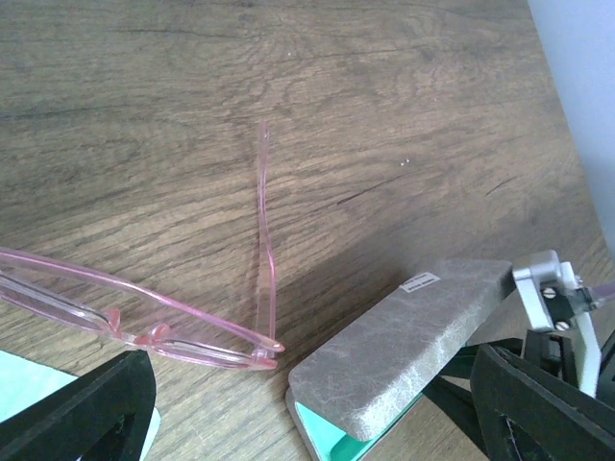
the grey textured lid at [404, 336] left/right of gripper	right
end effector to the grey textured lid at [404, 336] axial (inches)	3.8
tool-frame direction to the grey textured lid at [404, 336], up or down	down
